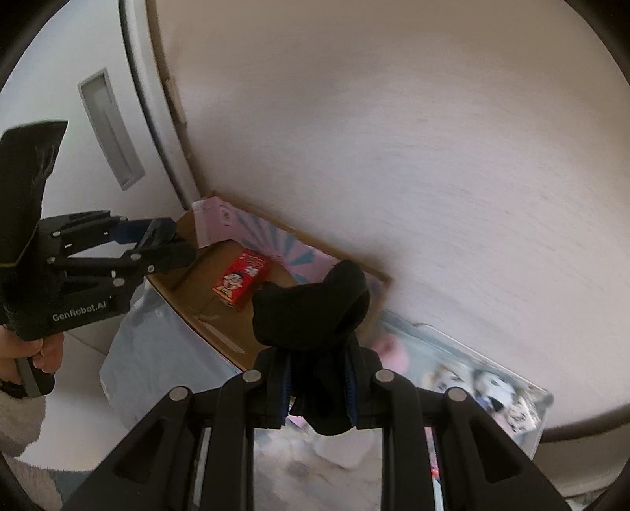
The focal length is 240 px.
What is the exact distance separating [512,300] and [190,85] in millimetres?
454

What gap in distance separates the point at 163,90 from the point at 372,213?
339 millimetres

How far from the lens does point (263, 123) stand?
218 mm

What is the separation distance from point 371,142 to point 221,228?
28.8 cm

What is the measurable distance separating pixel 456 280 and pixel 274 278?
0.804ft

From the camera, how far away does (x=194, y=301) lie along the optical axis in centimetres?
33.7

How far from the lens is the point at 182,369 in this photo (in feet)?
0.93

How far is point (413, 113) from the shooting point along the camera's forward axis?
0.443 ft

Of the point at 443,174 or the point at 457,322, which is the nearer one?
the point at 443,174

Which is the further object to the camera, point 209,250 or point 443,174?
point 209,250

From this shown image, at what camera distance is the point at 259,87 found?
0.609 feet

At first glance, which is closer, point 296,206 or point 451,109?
point 451,109

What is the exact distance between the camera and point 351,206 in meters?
0.23

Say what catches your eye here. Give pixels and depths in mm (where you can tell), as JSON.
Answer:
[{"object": "black sock", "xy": [311, 315]}, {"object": "red snack pack", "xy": [241, 284], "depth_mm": 330}]

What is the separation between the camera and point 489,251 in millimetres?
167

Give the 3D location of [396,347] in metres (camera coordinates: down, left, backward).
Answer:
(0.097, -0.098, -0.265)

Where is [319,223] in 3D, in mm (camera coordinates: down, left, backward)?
(-49, -6, -275)

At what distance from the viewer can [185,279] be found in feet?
1.18
